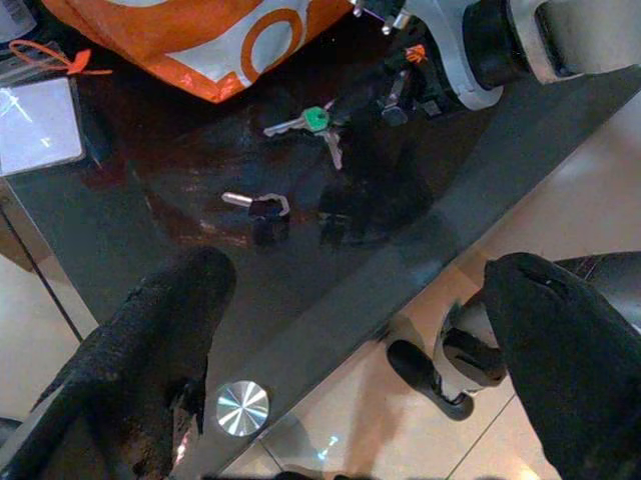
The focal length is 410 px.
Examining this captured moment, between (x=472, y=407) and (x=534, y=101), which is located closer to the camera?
(x=534, y=101)

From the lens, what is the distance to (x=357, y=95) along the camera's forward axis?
12.09 inches

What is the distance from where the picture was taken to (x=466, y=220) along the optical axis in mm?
297

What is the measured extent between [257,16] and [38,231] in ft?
0.682

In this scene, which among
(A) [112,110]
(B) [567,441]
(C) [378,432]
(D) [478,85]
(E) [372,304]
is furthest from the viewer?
(C) [378,432]

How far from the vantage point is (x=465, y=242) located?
0.290 meters

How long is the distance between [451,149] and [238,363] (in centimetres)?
22.3

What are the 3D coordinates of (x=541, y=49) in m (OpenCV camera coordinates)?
(0.103, -0.091, 0.187)

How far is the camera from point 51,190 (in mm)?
278

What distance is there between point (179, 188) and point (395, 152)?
0.162m

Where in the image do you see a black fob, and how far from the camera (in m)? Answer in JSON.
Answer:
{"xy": [255, 204], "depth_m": 0.281}

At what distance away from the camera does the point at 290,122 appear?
0.315m

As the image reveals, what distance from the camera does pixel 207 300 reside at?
8.4 cm

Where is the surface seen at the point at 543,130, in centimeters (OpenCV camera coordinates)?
(18.4, -9.3, 33.4)

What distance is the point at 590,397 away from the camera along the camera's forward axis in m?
0.065

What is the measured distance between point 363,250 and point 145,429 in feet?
0.742

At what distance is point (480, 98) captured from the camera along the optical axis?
0.223m

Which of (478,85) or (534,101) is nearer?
(478,85)
